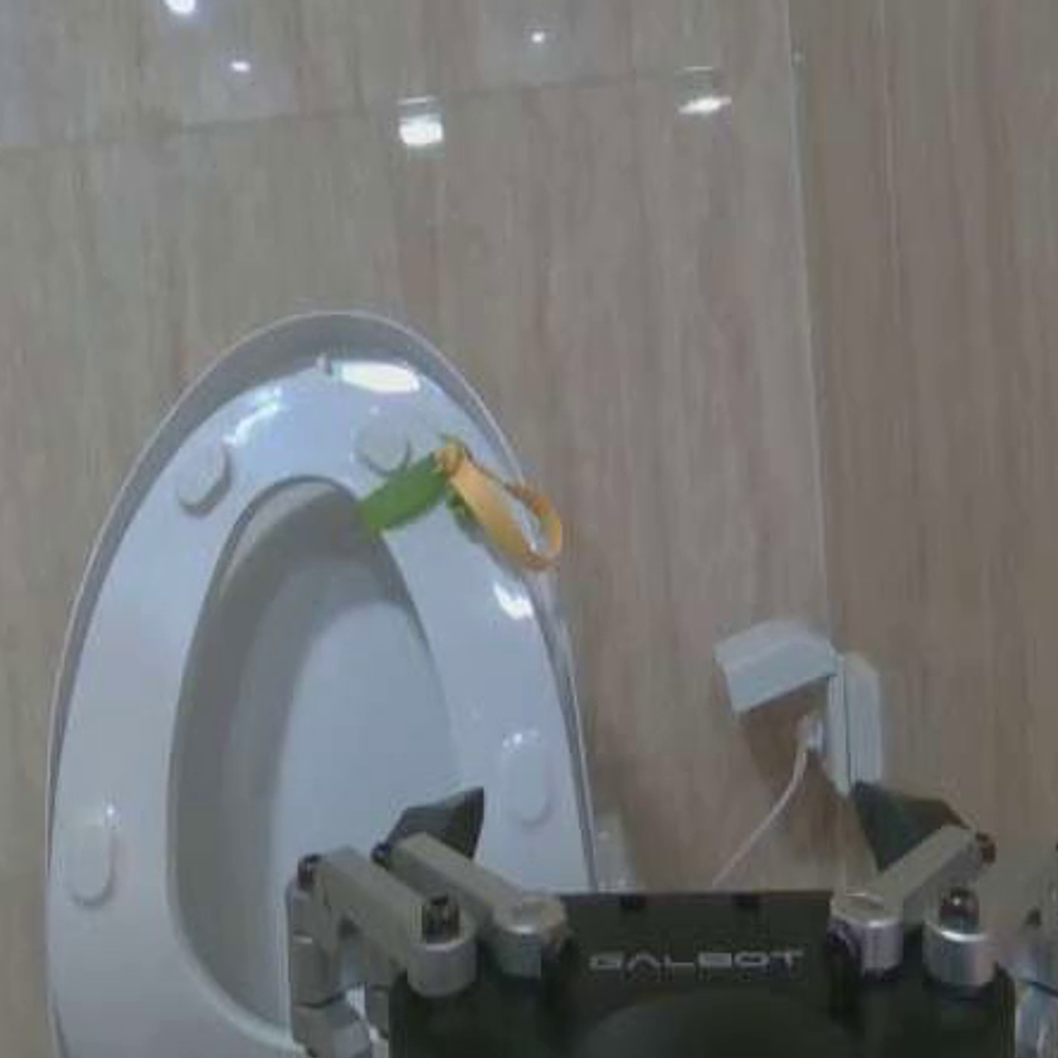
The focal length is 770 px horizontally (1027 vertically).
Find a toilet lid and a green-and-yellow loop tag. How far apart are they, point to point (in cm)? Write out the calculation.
Toilet lid: at (284, 680), depth ≈ 61.5 cm
Green-and-yellow loop tag: at (449, 473), depth ≈ 53.4 cm
Difference across the image ≈ 19.3 cm
Depth difference = 61.5 - 53.4 = 8.1 cm
Distance = √(difference across the image² + depth difference²) = √(19.3² + 8.1²) = 20.9 cm
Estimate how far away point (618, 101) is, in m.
0.861
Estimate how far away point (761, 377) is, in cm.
90.4
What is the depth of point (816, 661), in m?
0.801
